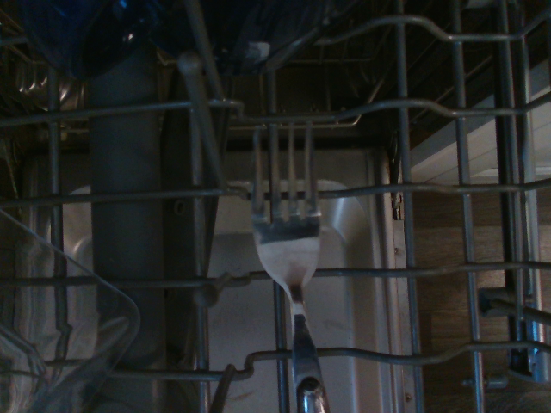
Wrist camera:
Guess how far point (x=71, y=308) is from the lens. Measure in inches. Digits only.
7.2
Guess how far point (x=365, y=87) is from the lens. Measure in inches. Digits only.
22.8
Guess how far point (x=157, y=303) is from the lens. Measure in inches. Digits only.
7.7
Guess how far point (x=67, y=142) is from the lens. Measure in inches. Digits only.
21.7
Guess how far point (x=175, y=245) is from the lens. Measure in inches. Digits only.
8.6
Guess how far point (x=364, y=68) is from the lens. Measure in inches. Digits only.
22.9
